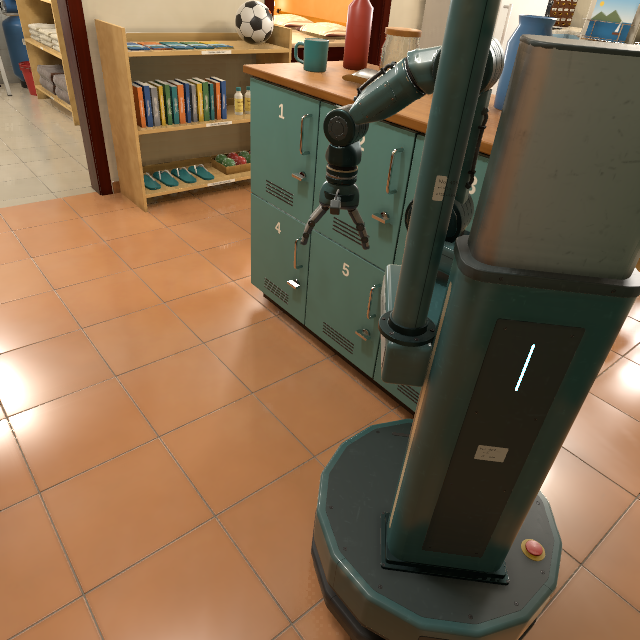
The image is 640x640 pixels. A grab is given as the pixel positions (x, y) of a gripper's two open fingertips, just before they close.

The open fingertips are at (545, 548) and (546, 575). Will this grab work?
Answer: No

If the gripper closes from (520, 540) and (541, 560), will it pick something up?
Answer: Yes

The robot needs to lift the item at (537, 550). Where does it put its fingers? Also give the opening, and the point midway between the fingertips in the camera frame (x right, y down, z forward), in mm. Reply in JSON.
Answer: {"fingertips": [[530, 535], [536, 562]], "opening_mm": 59, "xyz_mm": [437, 469, 1039]}

